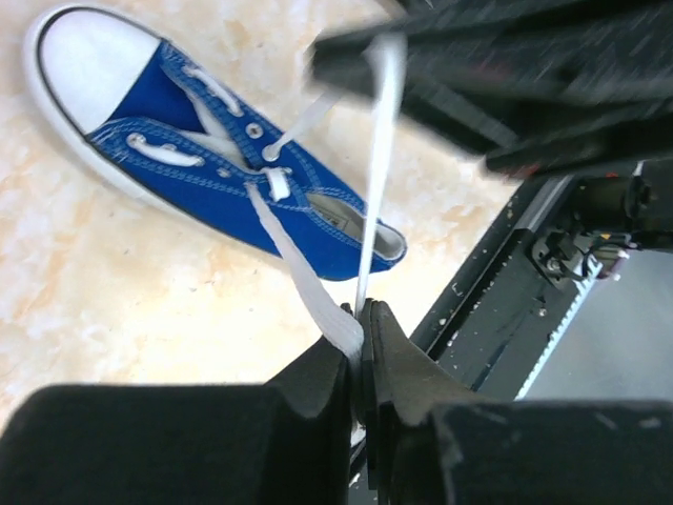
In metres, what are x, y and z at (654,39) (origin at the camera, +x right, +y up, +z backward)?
(0.083, 0.055, -0.112)

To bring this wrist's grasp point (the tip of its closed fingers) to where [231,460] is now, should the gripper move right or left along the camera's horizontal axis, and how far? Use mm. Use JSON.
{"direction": "left", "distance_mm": 17}

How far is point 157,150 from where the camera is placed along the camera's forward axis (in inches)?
10.66

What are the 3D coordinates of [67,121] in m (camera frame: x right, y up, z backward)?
(-0.149, 0.073, -0.259)

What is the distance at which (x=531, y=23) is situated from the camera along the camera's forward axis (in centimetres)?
13.1

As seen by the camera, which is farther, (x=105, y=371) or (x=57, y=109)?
(x=105, y=371)

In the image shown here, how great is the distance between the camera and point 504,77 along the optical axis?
13.2 cm

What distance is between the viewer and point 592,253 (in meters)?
0.511

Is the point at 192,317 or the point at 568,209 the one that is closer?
the point at 192,317

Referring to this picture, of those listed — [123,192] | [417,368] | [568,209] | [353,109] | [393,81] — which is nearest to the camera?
[417,368]

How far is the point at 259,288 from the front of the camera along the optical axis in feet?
1.150

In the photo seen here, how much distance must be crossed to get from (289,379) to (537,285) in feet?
1.495

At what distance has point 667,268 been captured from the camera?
1.936 ft

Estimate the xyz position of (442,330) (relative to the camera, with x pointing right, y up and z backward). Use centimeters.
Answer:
(10.5, -7.8, -44.5)

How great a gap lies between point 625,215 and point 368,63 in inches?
15.42

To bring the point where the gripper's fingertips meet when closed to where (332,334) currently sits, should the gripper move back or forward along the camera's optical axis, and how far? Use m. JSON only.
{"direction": "back", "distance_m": 0.039}

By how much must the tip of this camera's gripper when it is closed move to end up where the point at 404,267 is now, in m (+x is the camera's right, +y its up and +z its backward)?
(0.052, 0.006, -0.257)

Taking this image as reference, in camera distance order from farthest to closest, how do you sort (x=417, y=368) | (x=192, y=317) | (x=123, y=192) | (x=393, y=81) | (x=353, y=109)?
(x=353, y=109) > (x=192, y=317) > (x=123, y=192) > (x=393, y=81) > (x=417, y=368)

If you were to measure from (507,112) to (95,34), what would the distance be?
0.736 ft

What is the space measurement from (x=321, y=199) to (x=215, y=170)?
0.070 m

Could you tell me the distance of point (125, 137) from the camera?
0.879ft

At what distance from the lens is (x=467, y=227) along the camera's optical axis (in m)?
0.435

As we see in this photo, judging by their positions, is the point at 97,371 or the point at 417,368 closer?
the point at 417,368

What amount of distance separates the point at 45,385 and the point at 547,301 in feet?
1.507

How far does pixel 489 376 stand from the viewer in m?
0.458

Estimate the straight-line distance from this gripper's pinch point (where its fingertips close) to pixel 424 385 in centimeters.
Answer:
6.9

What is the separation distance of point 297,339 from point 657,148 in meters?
0.284
